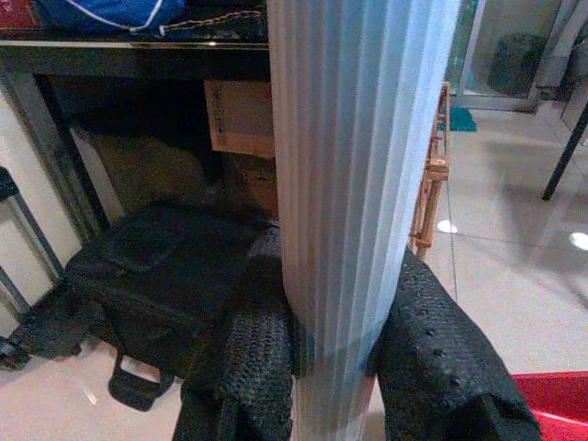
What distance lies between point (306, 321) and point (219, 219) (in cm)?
97.0

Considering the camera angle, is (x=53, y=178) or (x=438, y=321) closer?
(x=438, y=321)

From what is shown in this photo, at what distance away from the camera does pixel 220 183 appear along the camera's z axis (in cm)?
103.8

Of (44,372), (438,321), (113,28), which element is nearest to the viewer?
(438,321)

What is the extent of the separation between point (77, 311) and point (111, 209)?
410 mm

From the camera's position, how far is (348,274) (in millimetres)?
61

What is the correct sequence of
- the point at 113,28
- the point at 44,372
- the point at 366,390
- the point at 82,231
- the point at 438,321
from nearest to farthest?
the point at 438,321 → the point at 366,390 → the point at 113,28 → the point at 44,372 → the point at 82,231

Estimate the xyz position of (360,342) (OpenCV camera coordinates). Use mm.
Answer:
(12, 23, 70)

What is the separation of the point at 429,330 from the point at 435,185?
29.67 inches

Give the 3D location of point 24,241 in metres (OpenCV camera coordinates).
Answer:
(-0.720, 0.059, 0.995)

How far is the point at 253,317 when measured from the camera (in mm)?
68

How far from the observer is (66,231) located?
43.96 inches

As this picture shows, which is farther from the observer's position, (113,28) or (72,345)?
(72,345)

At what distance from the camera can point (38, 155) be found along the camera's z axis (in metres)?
0.997

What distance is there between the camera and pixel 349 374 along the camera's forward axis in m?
0.076

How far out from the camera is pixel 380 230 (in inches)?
2.27

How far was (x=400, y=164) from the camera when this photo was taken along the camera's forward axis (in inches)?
2.19

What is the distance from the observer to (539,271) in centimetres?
113.1

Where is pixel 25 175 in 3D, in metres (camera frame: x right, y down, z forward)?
(-0.700, -0.112, 0.972)

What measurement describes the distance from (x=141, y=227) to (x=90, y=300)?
0.227 m

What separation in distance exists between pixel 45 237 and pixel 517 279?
4.381 ft

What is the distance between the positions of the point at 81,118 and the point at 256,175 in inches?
19.60

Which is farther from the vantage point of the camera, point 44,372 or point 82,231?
point 82,231
